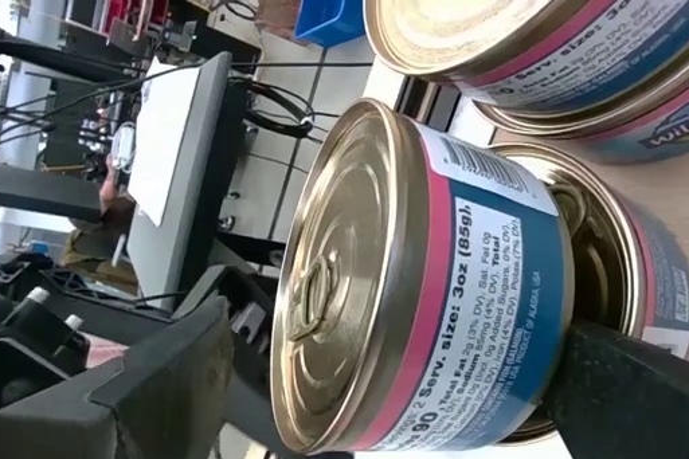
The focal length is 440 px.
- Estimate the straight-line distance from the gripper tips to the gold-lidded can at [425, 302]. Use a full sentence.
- From the fingertips, the distance to the gold-lidded can at [425, 302] comes to 1.2 inches.
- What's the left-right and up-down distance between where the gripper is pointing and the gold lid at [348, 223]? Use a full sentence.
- The lateral and vertical move bringing the gripper in line with the gold lid at [348, 223] is 0.3 inches to the left and 0.9 inches up.
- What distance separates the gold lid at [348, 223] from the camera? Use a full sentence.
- Measured from the camera, the gold lid at [348, 223] is 4.1 inches away.
